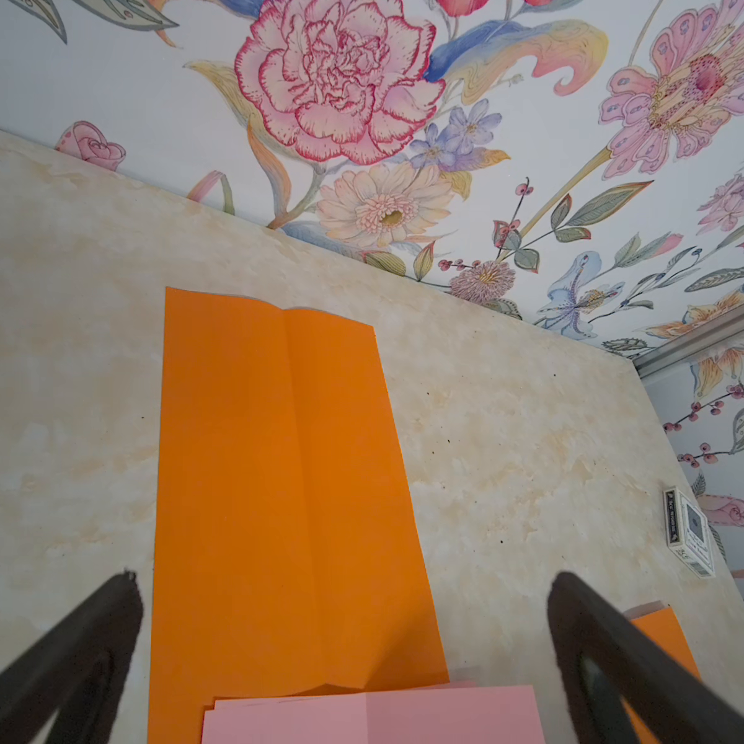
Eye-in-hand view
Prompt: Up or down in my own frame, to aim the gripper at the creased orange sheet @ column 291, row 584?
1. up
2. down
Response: 2

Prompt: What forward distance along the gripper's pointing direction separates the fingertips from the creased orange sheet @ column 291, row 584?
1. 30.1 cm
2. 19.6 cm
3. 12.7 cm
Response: 3

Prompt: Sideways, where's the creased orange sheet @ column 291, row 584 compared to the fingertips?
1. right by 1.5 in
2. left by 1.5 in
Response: 2

